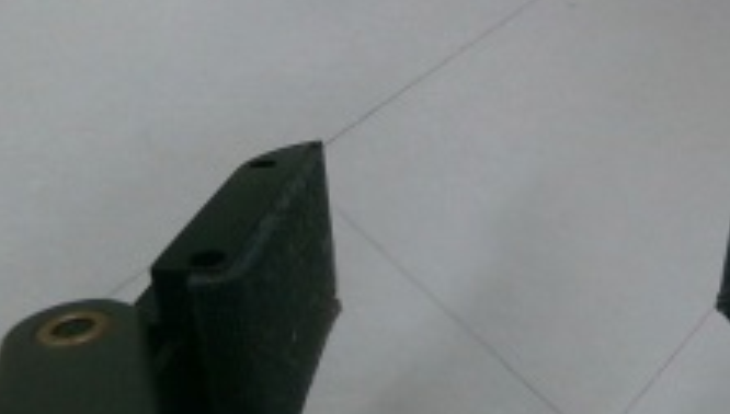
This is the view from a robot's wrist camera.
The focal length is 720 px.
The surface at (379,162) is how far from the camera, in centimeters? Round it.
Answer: roughly 17cm
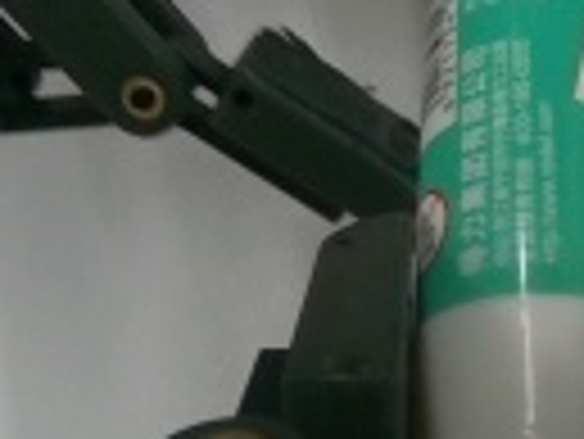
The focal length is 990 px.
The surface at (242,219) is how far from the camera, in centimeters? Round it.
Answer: roughly 18cm
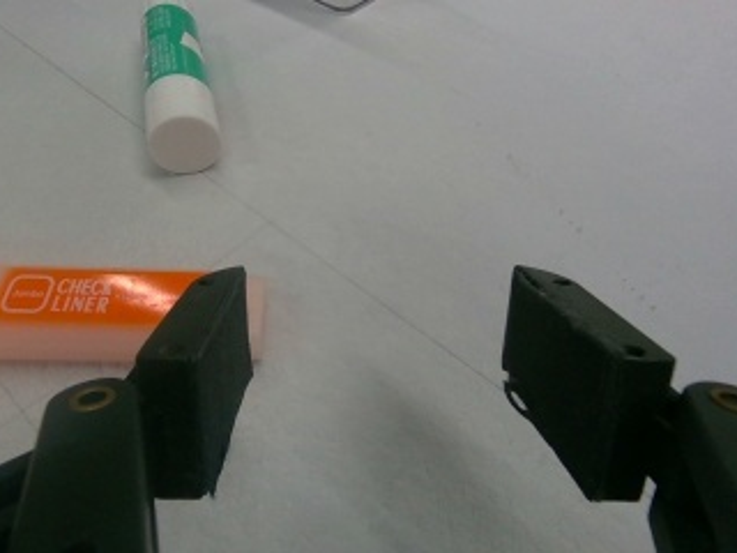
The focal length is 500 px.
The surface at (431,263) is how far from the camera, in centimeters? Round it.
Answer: roughly 17cm
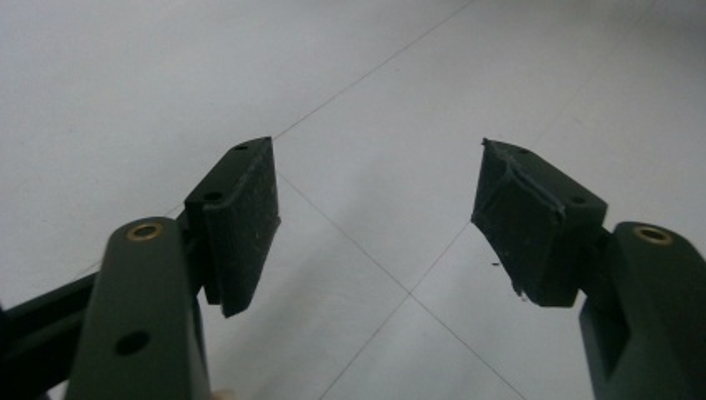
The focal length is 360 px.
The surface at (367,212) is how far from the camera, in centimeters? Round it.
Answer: roughly 16cm
